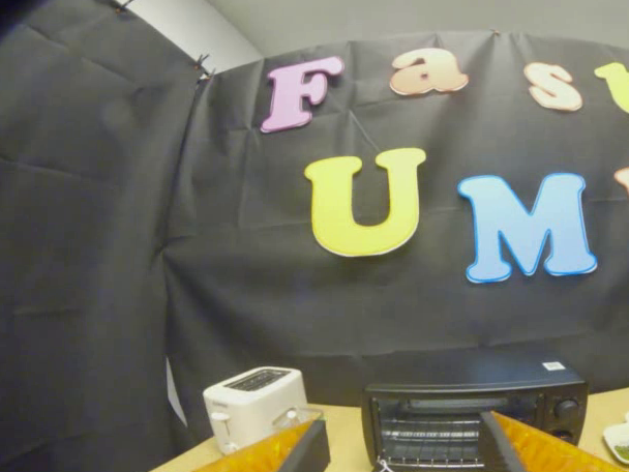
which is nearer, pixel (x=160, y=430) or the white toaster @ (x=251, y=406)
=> The white toaster @ (x=251, y=406).
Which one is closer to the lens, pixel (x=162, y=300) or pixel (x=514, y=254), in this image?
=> Pixel (x=514, y=254).
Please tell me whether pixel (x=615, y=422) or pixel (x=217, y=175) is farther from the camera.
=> Pixel (x=217, y=175).
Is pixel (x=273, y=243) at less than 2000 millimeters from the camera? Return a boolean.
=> True
